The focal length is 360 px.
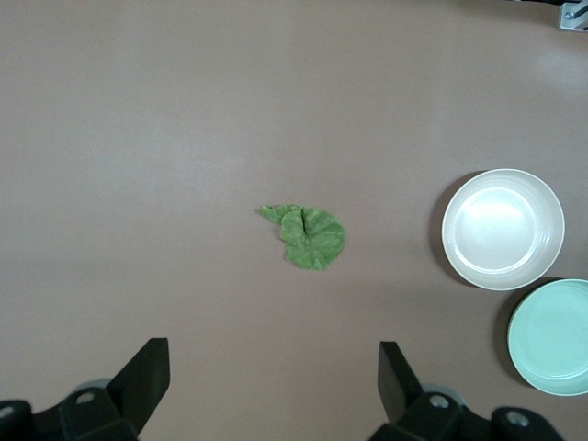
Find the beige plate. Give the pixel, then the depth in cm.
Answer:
(502,230), 59.2 cm

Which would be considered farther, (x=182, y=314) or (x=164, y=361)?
(x=182, y=314)

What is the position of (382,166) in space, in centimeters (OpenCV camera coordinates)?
(14.1, -9.5, 58.7)

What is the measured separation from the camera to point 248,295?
23.69 inches

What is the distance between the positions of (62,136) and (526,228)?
0.79 m

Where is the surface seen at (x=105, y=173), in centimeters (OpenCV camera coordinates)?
(-31.8, -8.5, 58.7)

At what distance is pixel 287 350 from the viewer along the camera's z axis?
608 millimetres

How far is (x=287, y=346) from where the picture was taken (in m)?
0.61

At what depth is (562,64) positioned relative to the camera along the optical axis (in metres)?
0.57

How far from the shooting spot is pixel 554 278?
0.60 m

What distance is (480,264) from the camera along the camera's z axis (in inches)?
23.39

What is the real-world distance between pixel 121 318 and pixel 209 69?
1.448ft

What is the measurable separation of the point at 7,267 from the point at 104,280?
164 millimetres

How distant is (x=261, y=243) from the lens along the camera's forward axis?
596 mm

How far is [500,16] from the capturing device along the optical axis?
1.868 ft

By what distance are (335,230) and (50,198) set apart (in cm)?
47.9

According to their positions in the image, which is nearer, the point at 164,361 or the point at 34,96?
the point at 164,361
